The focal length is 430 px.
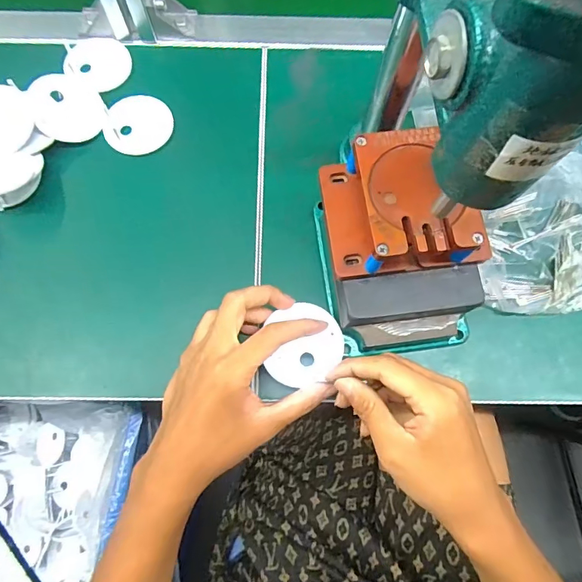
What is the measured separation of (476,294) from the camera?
0.301 metres

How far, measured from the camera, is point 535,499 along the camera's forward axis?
91.7 cm

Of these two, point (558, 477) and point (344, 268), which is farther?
point (558, 477)

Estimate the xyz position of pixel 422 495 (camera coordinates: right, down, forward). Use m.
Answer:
(0.083, 0.129, 0.271)

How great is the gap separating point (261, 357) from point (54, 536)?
0.548m

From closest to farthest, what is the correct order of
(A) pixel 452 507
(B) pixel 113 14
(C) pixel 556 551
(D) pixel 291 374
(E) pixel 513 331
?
(A) pixel 452 507
(D) pixel 291 374
(E) pixel 513 331
(B) pixel 113 14
(C) pixel 556 551

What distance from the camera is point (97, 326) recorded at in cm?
36.6

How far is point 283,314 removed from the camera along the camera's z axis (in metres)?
0.327

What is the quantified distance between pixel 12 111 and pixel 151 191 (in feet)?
0.441

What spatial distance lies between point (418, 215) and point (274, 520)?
0.360 meters

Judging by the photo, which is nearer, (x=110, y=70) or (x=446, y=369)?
(x=446, y=369)

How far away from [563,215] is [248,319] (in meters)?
0.296

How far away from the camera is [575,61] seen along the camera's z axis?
11.5 cm

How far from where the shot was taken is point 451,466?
10.39 inches

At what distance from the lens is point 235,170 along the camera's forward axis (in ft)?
1.295

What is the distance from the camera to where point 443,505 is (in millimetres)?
267

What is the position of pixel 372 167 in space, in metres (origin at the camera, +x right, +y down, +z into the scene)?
(0.052, -0.080, 0.275)

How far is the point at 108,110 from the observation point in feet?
1.281

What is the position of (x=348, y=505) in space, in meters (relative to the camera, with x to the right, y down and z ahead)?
(0.061, 0.225, 0.451)

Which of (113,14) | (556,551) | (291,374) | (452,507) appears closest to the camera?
(452,507)

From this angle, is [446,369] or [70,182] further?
[70,182]

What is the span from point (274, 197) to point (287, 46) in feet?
0.552

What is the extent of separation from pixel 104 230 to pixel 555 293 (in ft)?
1.286
